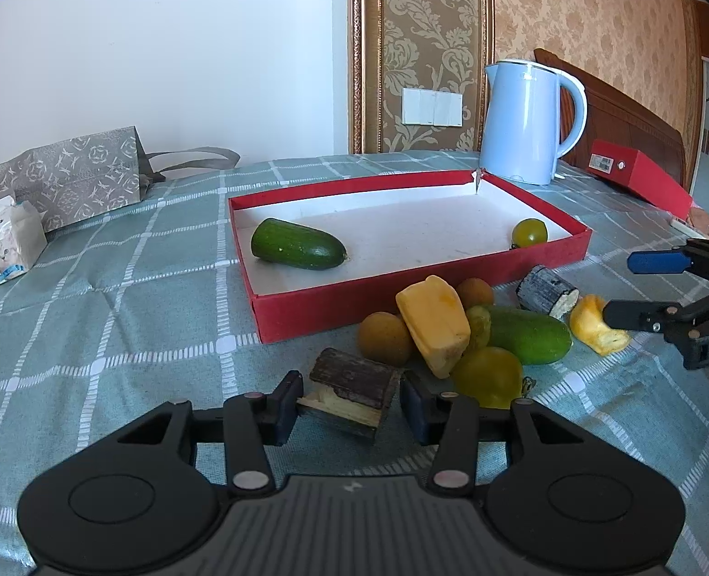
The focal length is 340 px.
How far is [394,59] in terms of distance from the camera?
0.641 m

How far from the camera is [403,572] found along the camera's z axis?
37 millimetres

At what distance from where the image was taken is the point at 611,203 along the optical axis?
0.502 m

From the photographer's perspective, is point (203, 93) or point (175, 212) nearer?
point (175, 212)

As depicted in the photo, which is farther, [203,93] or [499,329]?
[203,93]

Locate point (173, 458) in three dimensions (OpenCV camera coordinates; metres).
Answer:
(-0.039, 0.037, 0.060)

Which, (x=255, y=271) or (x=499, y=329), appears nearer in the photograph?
(x=499, y=329)

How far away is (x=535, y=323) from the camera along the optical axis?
17.0 cm

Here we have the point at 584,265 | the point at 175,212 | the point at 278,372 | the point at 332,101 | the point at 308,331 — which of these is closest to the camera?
the point at 278,372

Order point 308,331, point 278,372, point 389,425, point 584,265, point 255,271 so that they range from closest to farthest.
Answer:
point 389,425 → point 278,372 → point 308,331 → point 255,271 → point 584,265

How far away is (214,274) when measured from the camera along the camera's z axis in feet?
0.854

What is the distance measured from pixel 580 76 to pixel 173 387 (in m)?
1.369

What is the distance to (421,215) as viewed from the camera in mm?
357

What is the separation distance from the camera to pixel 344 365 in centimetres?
13.6

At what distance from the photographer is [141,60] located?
509 millimetres

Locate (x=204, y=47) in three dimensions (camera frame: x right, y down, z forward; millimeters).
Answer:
(-324, -527, 554)

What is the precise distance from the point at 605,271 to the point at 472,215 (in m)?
0.163

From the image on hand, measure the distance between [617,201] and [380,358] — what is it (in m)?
0.666

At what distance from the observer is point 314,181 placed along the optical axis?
0.472 m

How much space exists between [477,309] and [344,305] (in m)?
0.076

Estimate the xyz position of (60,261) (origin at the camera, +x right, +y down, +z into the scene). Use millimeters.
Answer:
(-345, -35, 289)

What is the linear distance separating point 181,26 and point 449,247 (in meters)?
0.732

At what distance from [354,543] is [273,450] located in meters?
0.104
